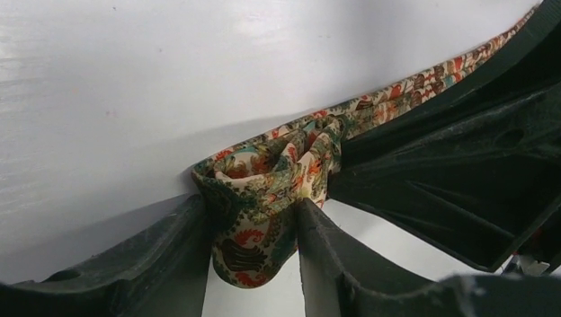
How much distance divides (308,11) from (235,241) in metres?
0.118

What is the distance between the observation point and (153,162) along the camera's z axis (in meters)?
0.136

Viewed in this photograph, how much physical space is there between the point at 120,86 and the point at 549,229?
0.585 feet

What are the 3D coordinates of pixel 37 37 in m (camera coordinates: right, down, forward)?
(-0.068, -0.034, 0.106)

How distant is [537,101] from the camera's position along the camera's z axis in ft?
0.480

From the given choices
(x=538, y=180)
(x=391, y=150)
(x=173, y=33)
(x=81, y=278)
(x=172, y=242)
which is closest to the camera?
(x=81, y=278)

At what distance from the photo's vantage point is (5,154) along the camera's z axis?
10.3 centimetres

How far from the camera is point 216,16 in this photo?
0.150m

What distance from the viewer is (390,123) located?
193 millimetres

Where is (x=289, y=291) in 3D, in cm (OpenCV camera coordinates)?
(0.4, 6.7, 19.7)

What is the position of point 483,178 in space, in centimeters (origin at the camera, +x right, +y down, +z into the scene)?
(8.4, 0.8, 16.5)

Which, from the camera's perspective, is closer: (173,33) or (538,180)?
(173,33)

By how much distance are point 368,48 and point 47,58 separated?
173mm

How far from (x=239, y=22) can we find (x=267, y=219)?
0.081 m

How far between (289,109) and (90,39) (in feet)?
0.305

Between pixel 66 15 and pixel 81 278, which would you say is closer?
pixel 81 278

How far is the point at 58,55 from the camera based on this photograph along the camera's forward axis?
0.363ft

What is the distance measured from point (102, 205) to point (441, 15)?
283mm

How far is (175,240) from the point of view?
0.097 metres

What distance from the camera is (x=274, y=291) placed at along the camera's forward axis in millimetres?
189

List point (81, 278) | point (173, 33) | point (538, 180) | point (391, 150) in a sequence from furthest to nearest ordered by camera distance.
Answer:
point (391, 150) > point (538, 180) > point (173, 33) > point (81, 278)

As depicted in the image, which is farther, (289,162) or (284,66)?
(284,66)

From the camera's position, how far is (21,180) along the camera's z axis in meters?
0.106
